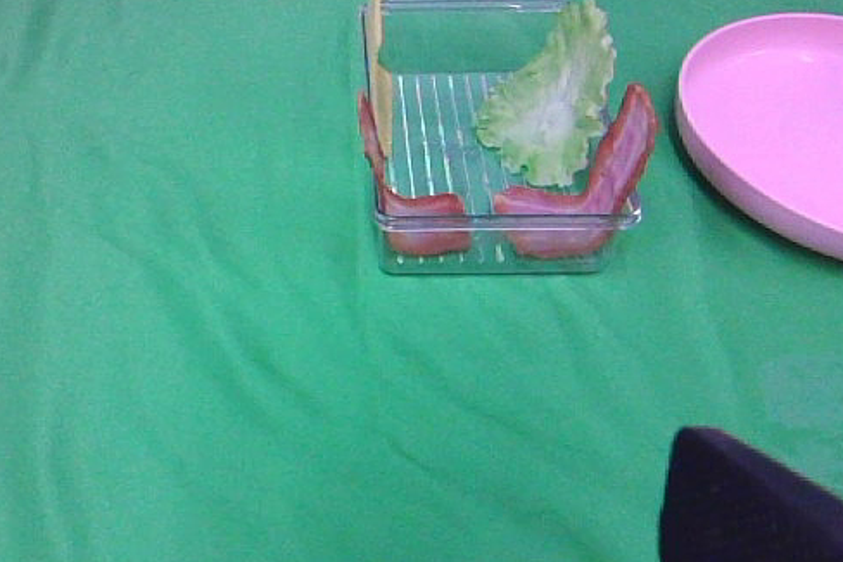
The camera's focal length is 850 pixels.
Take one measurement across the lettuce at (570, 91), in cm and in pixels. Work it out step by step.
Physical span ≈ 9.1 cm
Endpoints: (505, 167), (613, 43)
Apparent span = √((613 − 505)² + (167 − 43)²) = 164 px
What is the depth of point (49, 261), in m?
0.465
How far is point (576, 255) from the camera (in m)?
0.459
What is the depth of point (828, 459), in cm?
39.4
